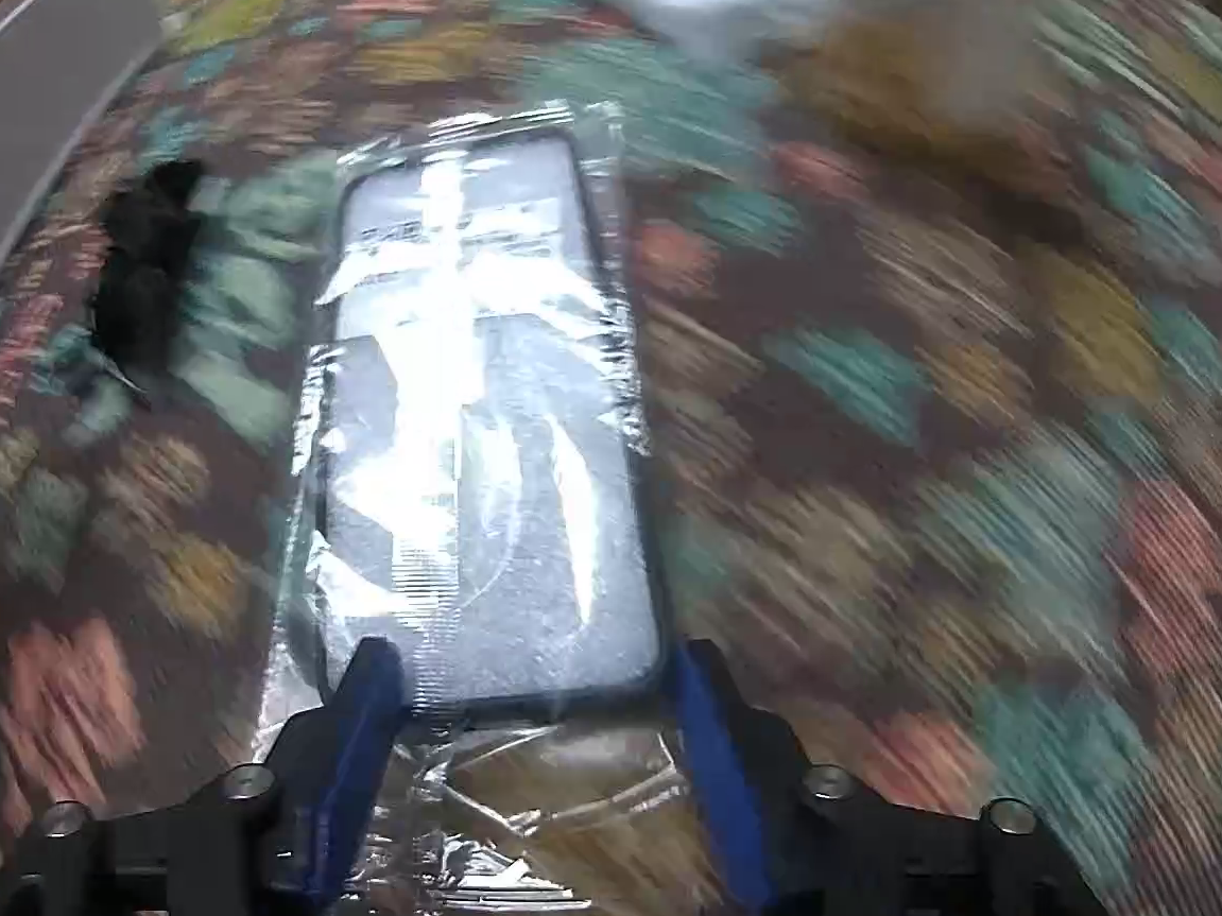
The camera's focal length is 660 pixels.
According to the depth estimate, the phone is 5.4 in from the camera.
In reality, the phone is 2.8 in wide.
